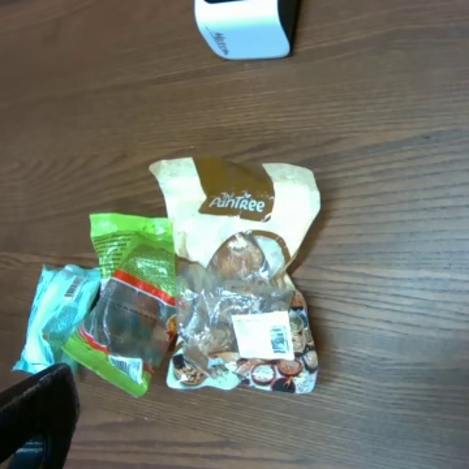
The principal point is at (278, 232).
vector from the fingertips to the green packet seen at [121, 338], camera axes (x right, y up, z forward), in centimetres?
-14.7, -6.4, 30.1
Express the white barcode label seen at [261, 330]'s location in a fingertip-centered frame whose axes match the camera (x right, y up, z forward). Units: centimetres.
-1.4, -4.6, 25.5
